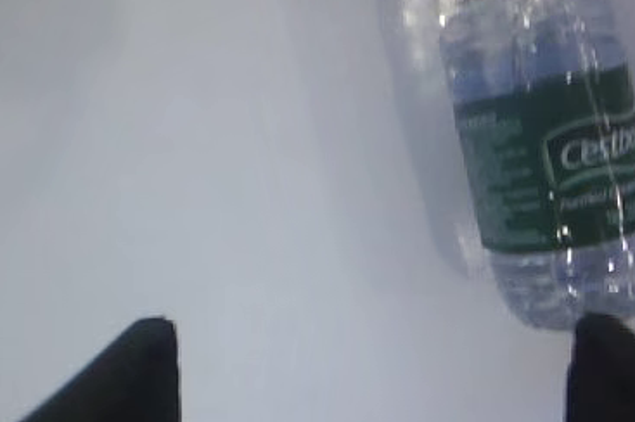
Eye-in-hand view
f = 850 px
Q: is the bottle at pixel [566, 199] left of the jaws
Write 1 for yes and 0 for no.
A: 0
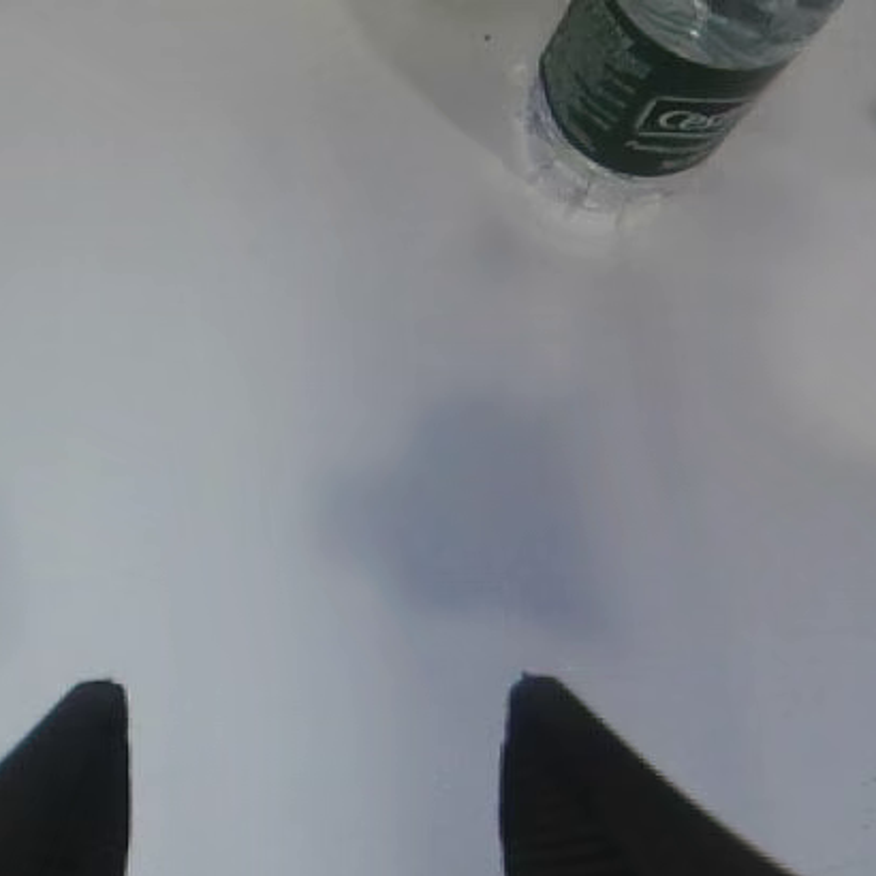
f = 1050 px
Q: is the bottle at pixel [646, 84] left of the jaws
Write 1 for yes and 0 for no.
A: 0
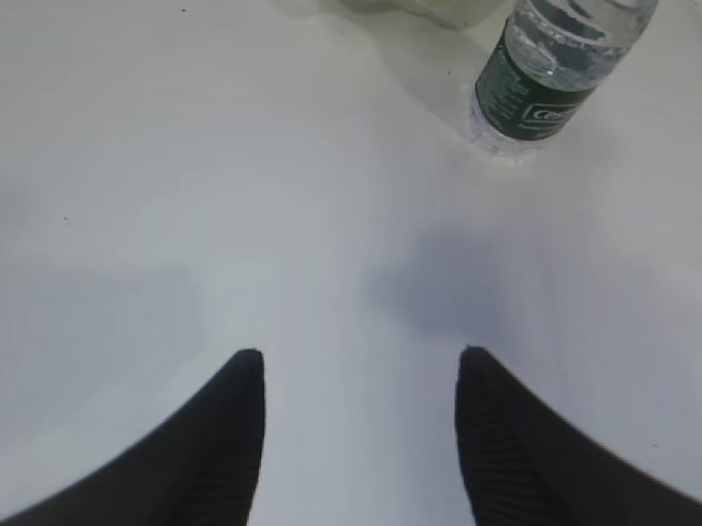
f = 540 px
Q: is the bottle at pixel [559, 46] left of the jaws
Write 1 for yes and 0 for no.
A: 0
